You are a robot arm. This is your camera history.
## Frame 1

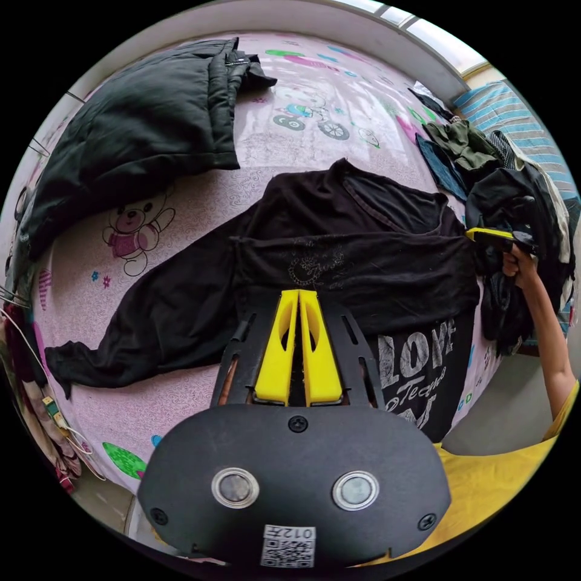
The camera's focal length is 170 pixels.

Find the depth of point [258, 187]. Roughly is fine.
approximately 0.20m
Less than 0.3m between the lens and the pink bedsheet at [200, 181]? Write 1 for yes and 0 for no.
1
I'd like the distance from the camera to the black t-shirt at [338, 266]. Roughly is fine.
approximately 0.22m
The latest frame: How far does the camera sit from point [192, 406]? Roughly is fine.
approximately 0.18m
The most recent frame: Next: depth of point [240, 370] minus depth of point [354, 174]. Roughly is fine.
approximately -0.16m
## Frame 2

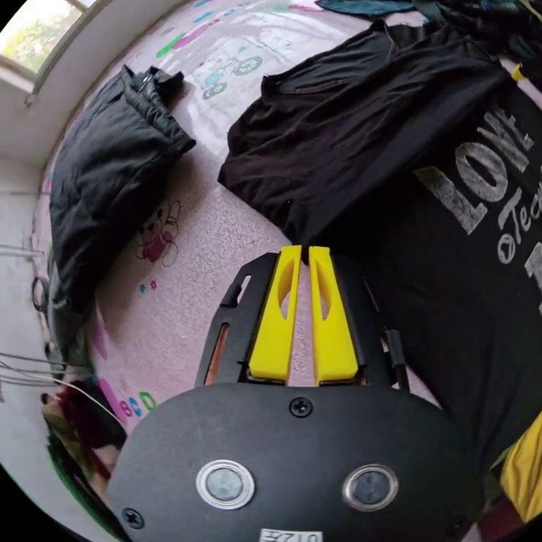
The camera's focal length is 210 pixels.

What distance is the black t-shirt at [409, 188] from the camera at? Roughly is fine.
approximately 0.19m
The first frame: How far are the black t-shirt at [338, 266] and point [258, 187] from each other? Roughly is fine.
approximately 0.15m
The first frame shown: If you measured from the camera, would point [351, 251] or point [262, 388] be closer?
point [262, 388]
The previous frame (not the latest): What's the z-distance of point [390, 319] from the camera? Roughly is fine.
approximately 0.24m
